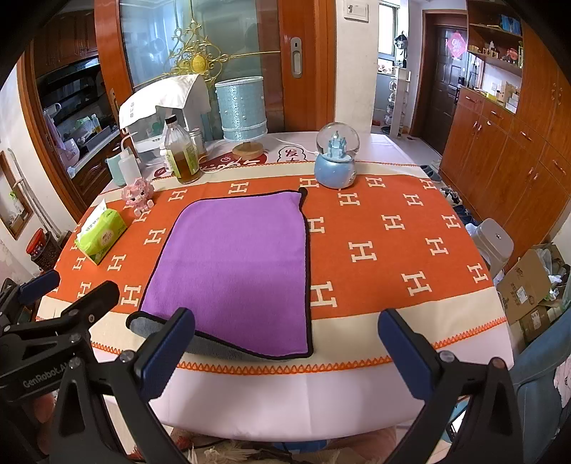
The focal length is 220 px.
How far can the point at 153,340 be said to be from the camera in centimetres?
7.6

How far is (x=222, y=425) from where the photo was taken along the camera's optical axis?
20.6 cm

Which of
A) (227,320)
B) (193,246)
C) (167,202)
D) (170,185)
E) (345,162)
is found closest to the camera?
(227,320)

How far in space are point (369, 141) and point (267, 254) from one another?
0.617 meters

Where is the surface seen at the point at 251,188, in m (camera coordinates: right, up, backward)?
(-0.085, 0.141, -0.519)

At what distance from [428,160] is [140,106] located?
284.3cm

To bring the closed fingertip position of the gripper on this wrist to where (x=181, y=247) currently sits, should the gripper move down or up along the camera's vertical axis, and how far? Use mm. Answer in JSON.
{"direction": "up", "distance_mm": 33}

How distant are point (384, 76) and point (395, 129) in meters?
0.867

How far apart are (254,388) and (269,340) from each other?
7.3 cm

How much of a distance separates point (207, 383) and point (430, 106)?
3.673 metres

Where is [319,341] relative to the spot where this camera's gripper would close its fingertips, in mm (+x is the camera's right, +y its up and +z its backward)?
(46, -97, -153)

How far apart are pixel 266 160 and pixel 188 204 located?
268mm

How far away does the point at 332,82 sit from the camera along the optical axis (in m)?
0.616

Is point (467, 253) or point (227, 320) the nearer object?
point (227, 320)

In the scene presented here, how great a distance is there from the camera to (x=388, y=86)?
2.311 meters

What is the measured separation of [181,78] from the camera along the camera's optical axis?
1.632ft

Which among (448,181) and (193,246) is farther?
(448,181)

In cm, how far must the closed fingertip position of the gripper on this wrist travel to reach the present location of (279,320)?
18.7

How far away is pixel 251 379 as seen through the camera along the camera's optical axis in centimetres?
25.1

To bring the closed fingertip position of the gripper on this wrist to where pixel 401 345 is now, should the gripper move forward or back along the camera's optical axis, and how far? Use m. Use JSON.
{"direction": "back", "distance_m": 0.046}

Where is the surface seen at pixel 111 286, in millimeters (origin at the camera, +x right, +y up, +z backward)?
(-122, -28, -115)

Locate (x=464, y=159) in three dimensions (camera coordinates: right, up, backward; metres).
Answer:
(1.650, 0.797, -1.403)

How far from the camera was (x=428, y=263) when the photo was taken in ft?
1.146

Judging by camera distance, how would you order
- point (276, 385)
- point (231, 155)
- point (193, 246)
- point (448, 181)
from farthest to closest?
point (448, 181) > point (231, 155) > point (193, 246) > point (276, 385)

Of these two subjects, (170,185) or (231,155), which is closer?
(170,185)

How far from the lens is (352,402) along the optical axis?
22.1 centimetres

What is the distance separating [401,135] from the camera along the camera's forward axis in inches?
104.12
